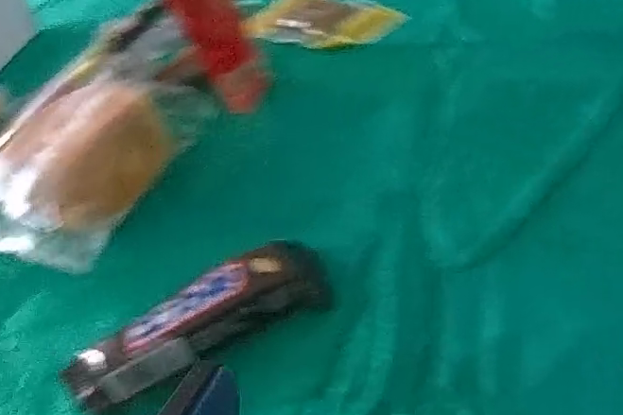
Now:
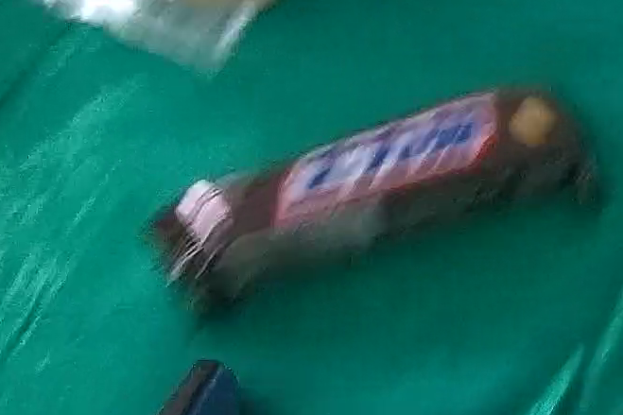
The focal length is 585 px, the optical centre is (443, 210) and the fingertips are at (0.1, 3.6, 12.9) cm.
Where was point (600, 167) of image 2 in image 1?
[328, 281]
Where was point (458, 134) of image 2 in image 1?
[221, 285]
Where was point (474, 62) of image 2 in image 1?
[246, 235]
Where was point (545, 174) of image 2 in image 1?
[289, 295]
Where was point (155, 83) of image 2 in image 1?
[55, 291]
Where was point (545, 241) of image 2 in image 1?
[292, 337]
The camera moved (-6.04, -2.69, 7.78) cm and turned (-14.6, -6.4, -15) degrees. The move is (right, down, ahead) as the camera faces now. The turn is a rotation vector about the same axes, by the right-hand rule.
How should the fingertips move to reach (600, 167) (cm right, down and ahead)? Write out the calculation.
Same point in image 1: (328, 281)
Lens distortion: small
Without the rotation = (328, 281) rotated by (14.6, 6.4, 15) degrees = (399, 109)
Shift in x = 399 - 600 = -201 px
Pixels from centre = 399 - 443 = -44 px
Depth = (focal length * move right - pixels from centre * move ahead) / shift = (585 * (-6.04) - (-44) * 7.78) / (-201) = (-3533.4 - (-342.32)) / (-201) = -3191.08 / (-201) = 15.9 cm
Right of the camera = (x - centre x) * depth / focal length = (600 - 443) * 15.9 / 585 = 4.3 cm
Down from the camera = (y - centre y) * depth / focal length = (167 - 210) * 15.9 / 585 = -1.2 cm
From the fingertips = (right, down, depth) - fingertips = (4.3, -1.2, 15.9) - (0.1, 3.6, 12.9) = (4.2, -4.8, 3.0) cm
Between the fingers? no
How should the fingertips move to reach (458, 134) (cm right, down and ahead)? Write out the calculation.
Same point in image 1: (221, 285)
Lens distortion: too large to triangulate
Depth ≈ 13.4 cm
Right of the camera = (x - centre x) * depth / focal length = (458 - 443) * 13.4 / 585 = 0.3 cm
Down from the camera = (y - centre y) * depth / focal length = (134 - 210) * 13.4 / 585 = -1.7 cm
From the fingertips = (right, down, depth) - fingertips = (0.3, -1.7, 13.4) - (0.1, 3.6, 12.9) = (0.2, -5.3, 0.5) cm
Between the fingers? no
